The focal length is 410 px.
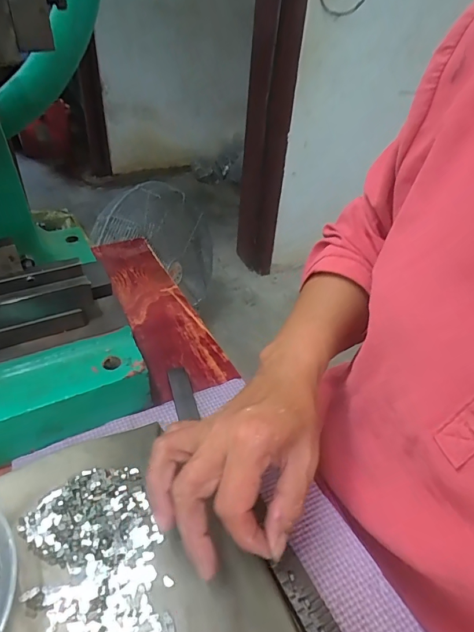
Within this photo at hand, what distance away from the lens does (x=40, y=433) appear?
319mm

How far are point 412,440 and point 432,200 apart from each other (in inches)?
5.65

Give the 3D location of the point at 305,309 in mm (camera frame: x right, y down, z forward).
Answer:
(59, -6, 354)

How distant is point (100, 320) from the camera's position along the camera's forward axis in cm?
35.7

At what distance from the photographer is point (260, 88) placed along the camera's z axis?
1.229m

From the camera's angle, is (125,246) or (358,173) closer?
(125,246)

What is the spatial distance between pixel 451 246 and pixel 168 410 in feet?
0.842

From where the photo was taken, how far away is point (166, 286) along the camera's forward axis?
514 millimetres

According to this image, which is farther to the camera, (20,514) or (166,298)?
(166,298)

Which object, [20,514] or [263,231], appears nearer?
[20,514]

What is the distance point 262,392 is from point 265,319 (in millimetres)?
1346

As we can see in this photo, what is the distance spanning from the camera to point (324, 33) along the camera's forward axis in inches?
44.84

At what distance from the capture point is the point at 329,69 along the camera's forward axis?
49.88 inches

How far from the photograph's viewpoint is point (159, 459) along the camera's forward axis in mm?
251

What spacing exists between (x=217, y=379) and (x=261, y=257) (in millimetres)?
1446

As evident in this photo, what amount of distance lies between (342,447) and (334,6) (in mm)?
1214

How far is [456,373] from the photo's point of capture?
0.705 feet

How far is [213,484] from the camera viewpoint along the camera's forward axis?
245 mm

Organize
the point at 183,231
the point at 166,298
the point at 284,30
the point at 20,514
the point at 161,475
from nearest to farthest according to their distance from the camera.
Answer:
the point at 161,475 < the point at 20,514 < the point at 166,298 < the point at 284,30 < the point at 183,231

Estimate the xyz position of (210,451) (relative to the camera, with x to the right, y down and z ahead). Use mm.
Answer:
(-17, 82, 250)

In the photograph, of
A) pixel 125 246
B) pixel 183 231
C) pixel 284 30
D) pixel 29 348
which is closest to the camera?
pixel 29 348

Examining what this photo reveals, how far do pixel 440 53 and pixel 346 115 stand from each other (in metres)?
1.377

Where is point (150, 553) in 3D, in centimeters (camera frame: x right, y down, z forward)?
(-5.7, 15.4, 27.1)
